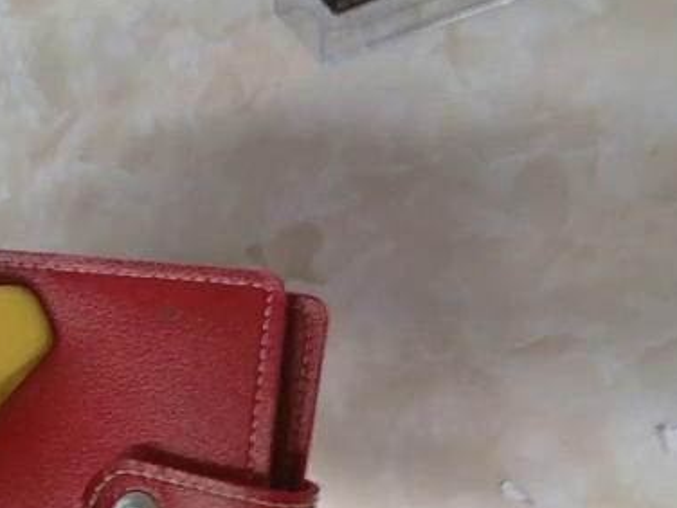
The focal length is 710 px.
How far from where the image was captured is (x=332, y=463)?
0.835 ft

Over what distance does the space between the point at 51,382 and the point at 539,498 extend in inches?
5.70

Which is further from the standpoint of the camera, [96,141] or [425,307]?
[96,141]

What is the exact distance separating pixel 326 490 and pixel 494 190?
0.123 metres

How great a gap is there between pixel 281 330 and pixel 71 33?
0.336 m

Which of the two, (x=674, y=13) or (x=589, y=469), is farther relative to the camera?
(x=674, y=13)

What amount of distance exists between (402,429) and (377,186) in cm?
9.2

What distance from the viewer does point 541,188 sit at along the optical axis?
0.236 meters

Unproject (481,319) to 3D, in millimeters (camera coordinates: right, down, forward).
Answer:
(48, 22, 236)

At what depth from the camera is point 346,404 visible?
0.843 feet

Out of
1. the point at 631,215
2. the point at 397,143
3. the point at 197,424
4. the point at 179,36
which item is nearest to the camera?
the point at 197,424

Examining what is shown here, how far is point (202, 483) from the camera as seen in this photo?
0.142m

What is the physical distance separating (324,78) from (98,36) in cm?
16.9

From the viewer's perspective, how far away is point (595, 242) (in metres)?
0.222

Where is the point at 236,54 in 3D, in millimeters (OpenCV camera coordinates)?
(-46, -91, 335)

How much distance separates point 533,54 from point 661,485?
0.148 meters

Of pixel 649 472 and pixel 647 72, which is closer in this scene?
pixel 649 472

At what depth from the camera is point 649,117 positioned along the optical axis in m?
0.222

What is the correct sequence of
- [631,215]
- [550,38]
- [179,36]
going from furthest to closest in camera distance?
[179,36] > [550,38] > [631,215]

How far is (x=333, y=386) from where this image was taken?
0.262m

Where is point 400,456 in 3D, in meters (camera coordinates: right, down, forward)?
(0.022, 0.070, 0.240)

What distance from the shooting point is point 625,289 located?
21.3 cm

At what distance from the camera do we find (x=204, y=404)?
5.76 inches
